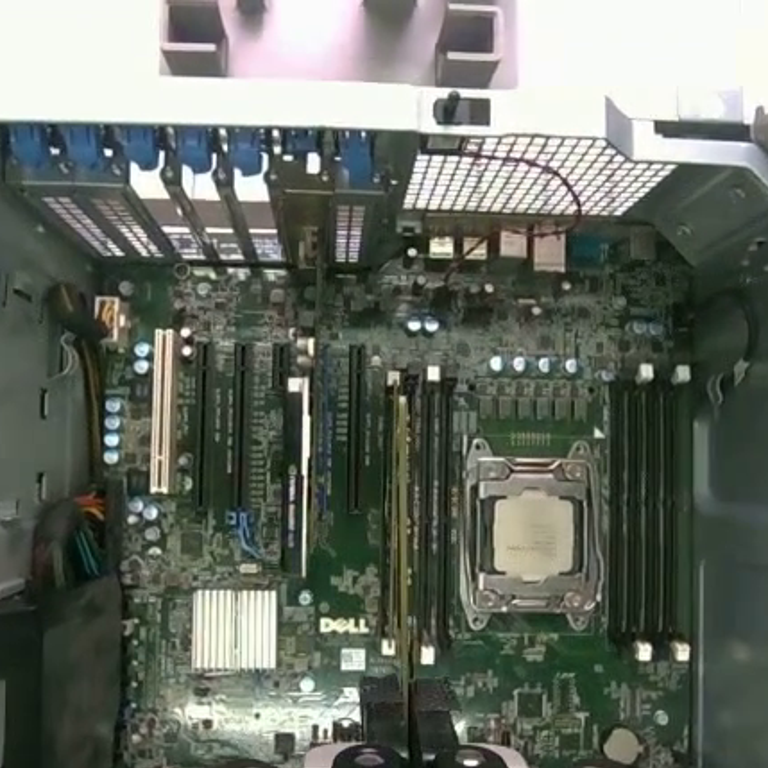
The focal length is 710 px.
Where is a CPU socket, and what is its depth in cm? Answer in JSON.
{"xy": [532, 550], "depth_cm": 38.0}
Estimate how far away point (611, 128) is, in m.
0.245
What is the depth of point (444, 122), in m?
0.240
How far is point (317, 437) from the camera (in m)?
0.384
